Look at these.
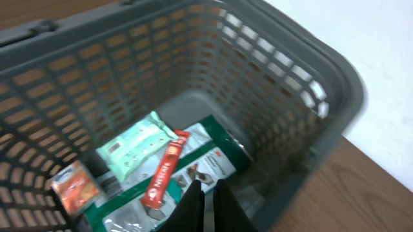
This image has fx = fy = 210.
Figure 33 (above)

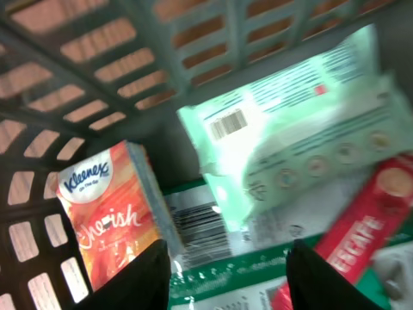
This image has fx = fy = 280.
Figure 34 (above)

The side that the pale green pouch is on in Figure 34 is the right.
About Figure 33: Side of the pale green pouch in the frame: left.
